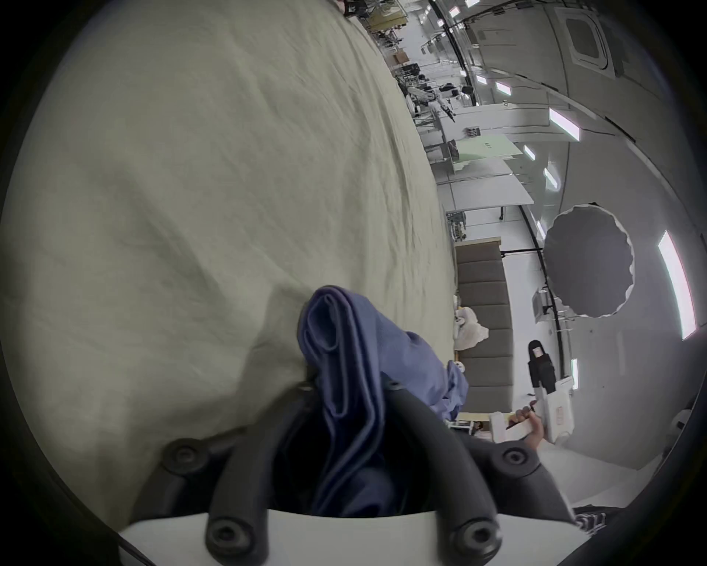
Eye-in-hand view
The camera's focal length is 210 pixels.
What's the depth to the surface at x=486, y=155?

Somewhere near 2.752 m.

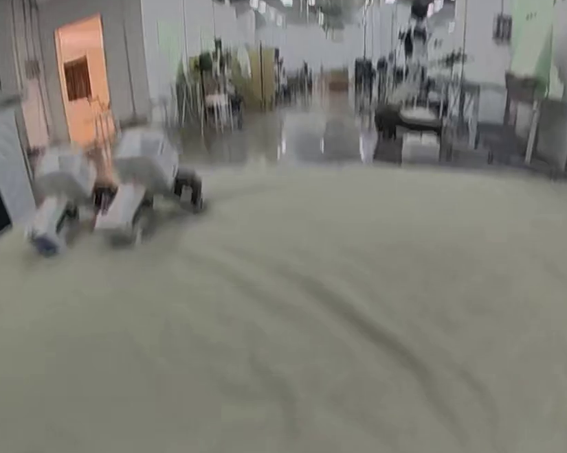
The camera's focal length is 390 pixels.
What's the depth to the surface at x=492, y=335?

Somewhere near 0.350 m.

